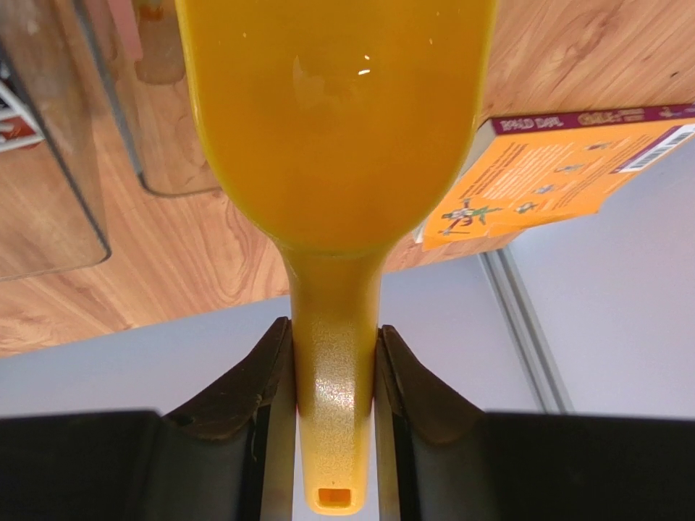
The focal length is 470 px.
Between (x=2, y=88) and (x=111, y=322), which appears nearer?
(x=2, y=88)

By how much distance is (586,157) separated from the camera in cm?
33.5

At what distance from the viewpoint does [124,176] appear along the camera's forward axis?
0.23 metres

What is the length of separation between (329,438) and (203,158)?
0.16m

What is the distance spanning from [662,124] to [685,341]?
8.63 inches

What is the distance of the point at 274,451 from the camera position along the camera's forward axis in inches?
3.22

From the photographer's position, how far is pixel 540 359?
608 mm

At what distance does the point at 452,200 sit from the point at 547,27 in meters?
0.15

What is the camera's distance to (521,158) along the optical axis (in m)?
0.30

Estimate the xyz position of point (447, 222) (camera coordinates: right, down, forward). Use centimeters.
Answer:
(7.8, -3.0, 36.9)

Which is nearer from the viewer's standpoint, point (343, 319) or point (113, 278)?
point (343, 319)

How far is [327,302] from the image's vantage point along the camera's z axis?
0.10 metres

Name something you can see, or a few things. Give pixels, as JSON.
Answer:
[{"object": "scoop", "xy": [339, 109]}]

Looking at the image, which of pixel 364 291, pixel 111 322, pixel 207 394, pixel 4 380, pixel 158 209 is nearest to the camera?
pixel 207 394

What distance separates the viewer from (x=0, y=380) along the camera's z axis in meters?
0.50

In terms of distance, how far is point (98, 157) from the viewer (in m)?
0.21

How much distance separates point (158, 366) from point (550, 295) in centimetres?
48.3

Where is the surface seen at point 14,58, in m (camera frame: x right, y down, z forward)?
(-0.092, -0.056, 0.126)
